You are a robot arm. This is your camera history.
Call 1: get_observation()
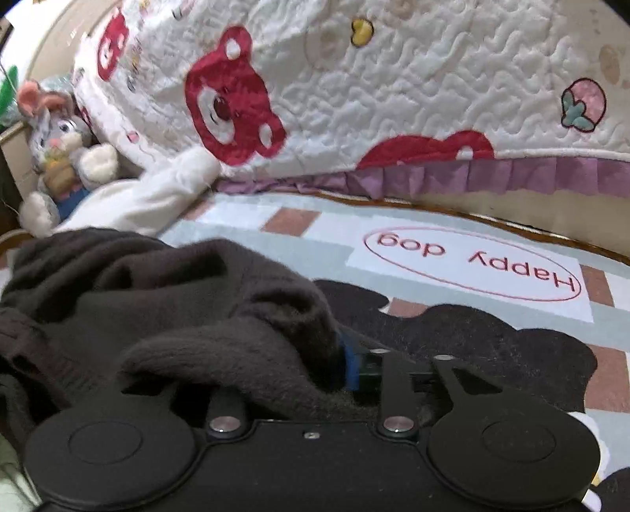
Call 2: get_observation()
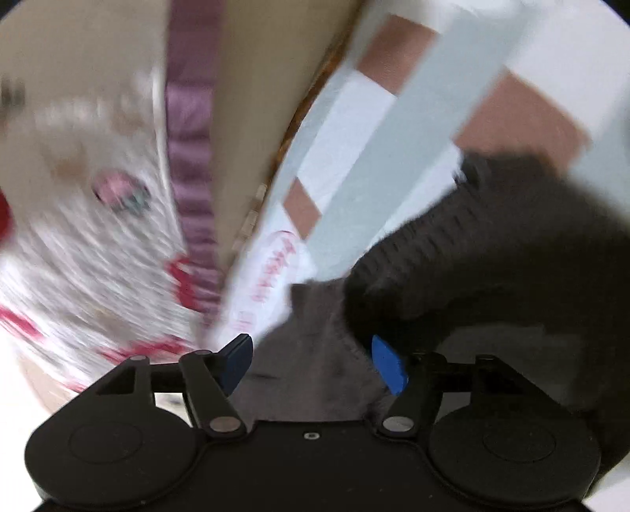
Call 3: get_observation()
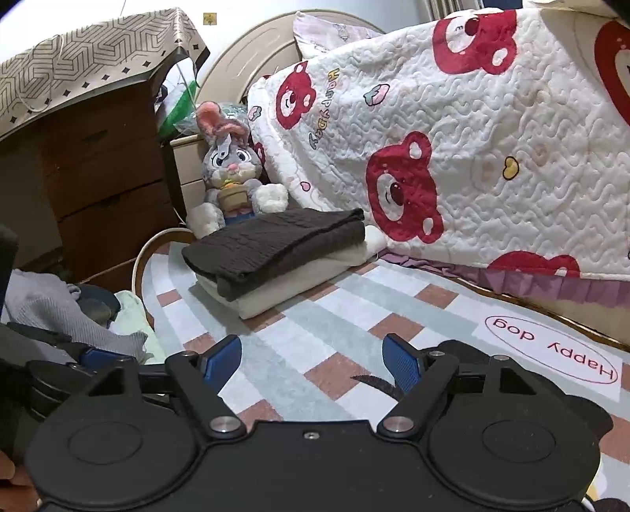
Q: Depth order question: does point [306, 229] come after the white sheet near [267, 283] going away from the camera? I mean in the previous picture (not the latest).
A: Nope.
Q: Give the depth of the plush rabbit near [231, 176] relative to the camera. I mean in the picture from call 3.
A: Approx. 84.5 centimeters.
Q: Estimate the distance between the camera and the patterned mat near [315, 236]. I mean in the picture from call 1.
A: Approx. 36.5 centimeters.
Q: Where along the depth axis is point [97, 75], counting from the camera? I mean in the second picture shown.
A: Approx. 16.0 centimeters.
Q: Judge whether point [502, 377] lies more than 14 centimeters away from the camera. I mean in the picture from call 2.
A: Nope.
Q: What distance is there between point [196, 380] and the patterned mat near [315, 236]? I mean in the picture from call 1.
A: Approx. 30.5 centimeters.
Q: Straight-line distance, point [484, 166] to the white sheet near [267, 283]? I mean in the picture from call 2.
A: Approx. 31.2 centimeters.
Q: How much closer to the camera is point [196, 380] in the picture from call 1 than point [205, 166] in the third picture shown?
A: 79.6 centimeters.
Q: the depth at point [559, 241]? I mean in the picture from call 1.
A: Approx. 28.5 centimeters.
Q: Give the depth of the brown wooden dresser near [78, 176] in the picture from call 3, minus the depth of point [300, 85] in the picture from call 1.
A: 20.3 centimeters.
